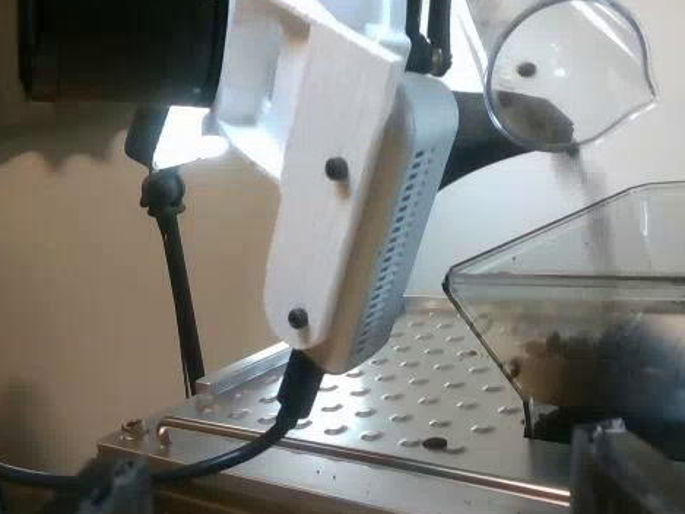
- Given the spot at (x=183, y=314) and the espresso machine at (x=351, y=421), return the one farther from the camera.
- the spot at (x=183, y=314)
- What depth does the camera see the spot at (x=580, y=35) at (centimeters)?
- 30 cm
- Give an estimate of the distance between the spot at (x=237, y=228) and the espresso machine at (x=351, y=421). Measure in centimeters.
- 111 cm
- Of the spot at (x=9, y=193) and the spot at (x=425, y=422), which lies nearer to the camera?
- the spot at (x=425, y=422)
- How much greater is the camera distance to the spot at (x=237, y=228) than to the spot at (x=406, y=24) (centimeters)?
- 115 cm
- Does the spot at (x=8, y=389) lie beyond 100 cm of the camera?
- yes
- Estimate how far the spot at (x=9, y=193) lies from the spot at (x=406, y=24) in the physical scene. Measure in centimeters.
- 172 cm
